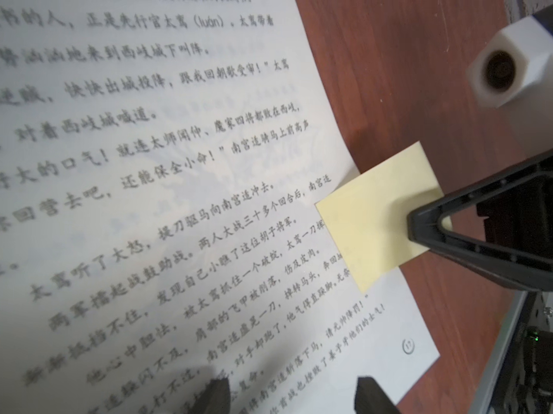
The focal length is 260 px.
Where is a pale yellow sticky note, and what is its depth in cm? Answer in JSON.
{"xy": [379, 213], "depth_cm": 14.8}
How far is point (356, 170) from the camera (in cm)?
15.1
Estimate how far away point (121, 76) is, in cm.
8.5
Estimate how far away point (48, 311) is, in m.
0.071
